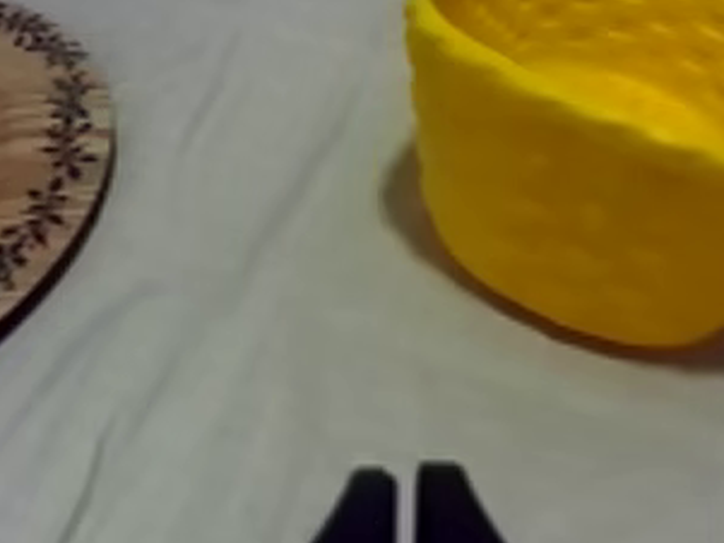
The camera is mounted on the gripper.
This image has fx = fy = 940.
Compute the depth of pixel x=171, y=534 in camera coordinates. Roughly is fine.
Its depth is about 28 centimeters.
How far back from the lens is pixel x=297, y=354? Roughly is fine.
Its depth is about 34 centimeters.
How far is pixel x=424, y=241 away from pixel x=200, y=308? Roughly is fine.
They're about 10 centimeters apart.
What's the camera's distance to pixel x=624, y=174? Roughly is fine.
It's about 28 centimeters away.
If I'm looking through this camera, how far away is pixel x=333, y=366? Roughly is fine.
It's roughly 34 centimeters from the lens.
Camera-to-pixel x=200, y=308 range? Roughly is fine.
Roughly 35 centimeters.
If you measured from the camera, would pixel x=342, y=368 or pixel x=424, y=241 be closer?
Looks like pixel x=342, y=368.
